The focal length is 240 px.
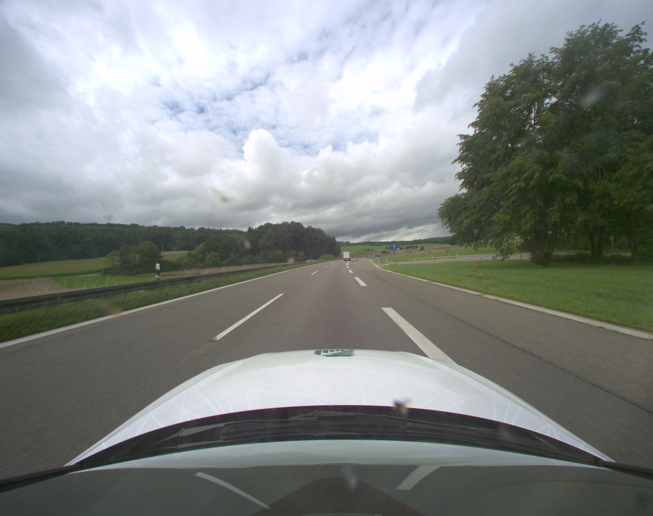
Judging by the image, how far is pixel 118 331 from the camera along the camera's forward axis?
5.06 meters

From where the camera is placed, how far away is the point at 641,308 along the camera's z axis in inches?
212

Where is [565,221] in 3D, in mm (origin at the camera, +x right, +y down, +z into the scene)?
(16148, -2354, 16847)

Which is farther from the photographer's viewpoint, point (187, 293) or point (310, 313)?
point (187, 293)

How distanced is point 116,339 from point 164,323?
1242 mm

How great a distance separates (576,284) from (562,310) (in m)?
3.81

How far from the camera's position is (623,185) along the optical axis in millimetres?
15866

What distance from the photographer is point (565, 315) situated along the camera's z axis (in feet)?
19.1

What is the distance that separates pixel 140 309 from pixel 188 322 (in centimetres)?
306

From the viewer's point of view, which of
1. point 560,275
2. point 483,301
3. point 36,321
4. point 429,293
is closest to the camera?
point 36,321

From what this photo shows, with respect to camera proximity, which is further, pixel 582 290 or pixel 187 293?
pixel 187 293

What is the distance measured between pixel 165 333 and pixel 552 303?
9731 millimetres

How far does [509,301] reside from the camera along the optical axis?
7777 millimetres

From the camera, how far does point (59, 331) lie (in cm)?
531

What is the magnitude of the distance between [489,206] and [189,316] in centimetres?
2542

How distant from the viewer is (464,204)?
73.6 feet

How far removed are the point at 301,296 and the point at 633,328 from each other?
8496mm

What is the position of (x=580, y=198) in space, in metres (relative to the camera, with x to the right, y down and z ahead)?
(18.44, -4.23, 18.10)

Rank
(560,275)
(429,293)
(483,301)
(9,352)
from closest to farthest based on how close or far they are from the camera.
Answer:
(9,352), (483,301), (429,293), (560,275)

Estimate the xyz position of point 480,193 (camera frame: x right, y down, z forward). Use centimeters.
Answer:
(1233, -516, 2023)

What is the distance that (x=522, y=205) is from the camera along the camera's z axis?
17.3 m

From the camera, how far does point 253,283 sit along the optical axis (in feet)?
49.7

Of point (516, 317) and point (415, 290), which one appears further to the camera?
point (415, 290)
